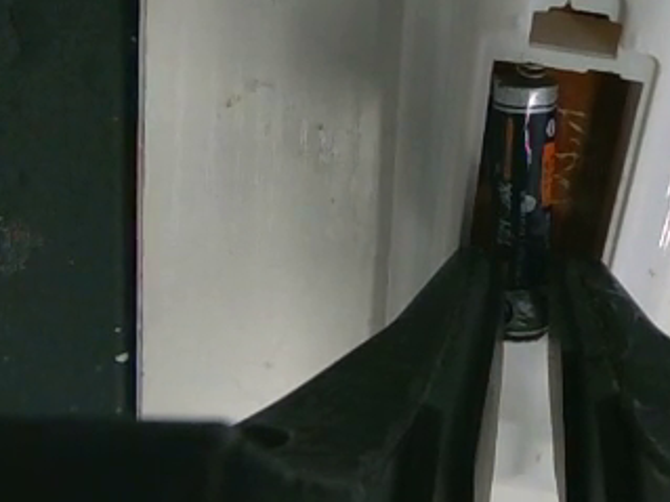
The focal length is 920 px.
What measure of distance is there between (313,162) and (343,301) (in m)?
0.034

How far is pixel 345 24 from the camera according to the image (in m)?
0.144

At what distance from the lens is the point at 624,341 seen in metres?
0.098

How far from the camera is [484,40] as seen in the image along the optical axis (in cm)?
12.7

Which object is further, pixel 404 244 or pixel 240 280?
pixel 240 280

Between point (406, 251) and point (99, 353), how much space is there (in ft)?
0.227

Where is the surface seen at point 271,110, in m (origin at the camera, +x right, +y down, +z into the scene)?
(-0.010, -0.023, 0.155)

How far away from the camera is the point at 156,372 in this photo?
19.6 cm

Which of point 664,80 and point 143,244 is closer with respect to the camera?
point 664,80

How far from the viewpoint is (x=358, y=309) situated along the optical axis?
18.7 centimetres

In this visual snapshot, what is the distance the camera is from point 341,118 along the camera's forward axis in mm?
156

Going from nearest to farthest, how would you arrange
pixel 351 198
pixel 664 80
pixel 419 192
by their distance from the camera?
1. pixel 664 80
2. pixel 419 192
3. pixel 351 198

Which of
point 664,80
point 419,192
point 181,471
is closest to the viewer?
point 181,471

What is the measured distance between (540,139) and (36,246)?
9.2 centimetres

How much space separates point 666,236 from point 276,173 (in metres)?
0.068

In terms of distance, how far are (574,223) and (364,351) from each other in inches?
2.19

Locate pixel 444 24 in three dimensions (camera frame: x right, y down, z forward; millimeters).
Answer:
(16, -33, 130)

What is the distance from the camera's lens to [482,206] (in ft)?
0.459

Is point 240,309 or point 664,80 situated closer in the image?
point 664,80

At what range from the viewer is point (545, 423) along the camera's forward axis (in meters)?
0.160

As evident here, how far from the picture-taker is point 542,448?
0.163 meters

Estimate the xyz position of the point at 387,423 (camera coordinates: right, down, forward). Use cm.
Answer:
(0.5, 1.5, 8.0)

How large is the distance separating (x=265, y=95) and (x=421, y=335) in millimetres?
63
